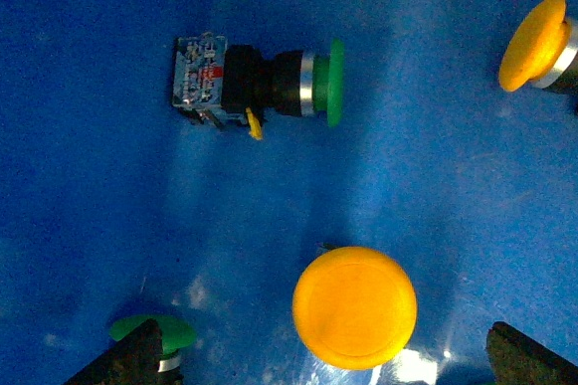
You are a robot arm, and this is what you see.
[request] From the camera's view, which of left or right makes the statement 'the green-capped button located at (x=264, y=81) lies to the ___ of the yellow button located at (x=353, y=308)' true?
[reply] left
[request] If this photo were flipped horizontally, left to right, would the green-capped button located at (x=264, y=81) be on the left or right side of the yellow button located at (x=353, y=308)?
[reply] right
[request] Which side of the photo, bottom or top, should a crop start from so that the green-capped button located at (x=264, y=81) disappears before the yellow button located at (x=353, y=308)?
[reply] top
